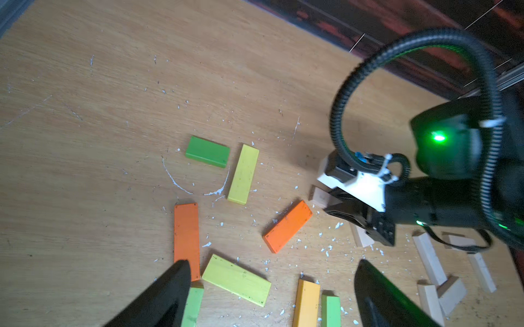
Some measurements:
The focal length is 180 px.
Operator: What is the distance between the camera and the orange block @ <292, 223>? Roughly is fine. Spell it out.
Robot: two hundred eighty-eight millimetres
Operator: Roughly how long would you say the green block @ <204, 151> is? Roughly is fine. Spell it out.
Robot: sixty millimetres
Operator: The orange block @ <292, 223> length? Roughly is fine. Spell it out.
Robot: eighty-seven millimetres
